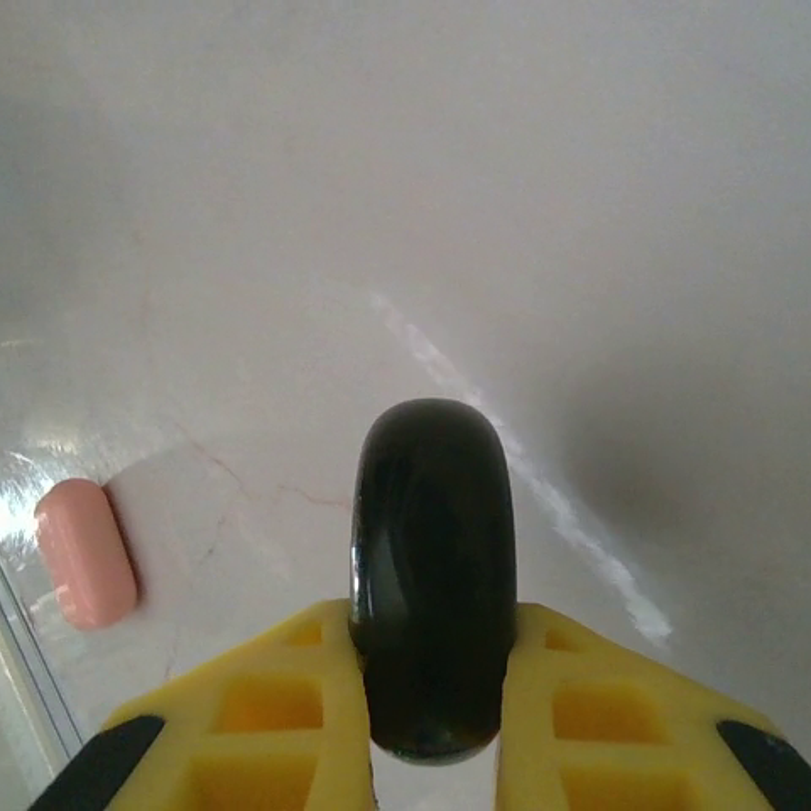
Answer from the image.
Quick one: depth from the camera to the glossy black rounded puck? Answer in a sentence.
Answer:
The distance between the lens and the glossy black rounded puck is 3.0 inches.
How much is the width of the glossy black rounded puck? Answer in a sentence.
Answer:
Width-wise, the glossy black rounded puck comes in at 0.8 inches.
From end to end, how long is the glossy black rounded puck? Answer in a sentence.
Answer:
At its longest, the glossy black rounded puck measures roughly 1.7 inches.
